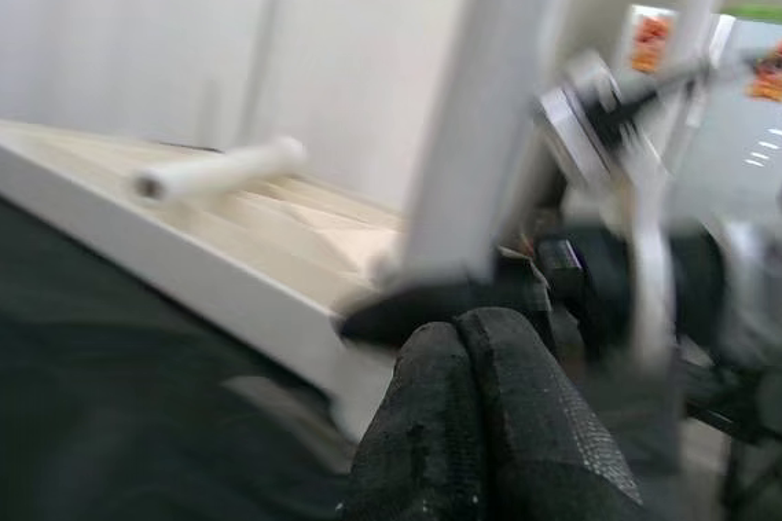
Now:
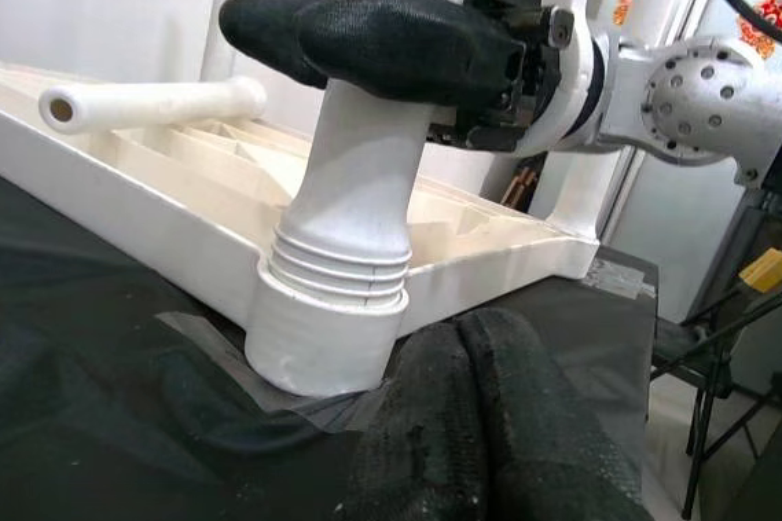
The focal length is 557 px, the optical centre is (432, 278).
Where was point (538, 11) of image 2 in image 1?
moved
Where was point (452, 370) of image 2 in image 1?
on the gripper
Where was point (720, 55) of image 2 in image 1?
moved
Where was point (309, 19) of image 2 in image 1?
moved
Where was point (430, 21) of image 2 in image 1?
moved
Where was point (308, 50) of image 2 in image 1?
moved
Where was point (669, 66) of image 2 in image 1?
moved
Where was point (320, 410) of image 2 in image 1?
hidden
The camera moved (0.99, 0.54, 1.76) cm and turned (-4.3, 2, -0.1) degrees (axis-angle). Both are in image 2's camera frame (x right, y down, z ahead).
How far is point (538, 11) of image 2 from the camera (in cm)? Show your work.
In image 1: it moved, so can't triangulate
Depth ≈ 20.6 cm
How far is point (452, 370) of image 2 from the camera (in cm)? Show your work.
In image 1: it moves with the camera, so can't triangulate
Depth ≈ 7.7 cm
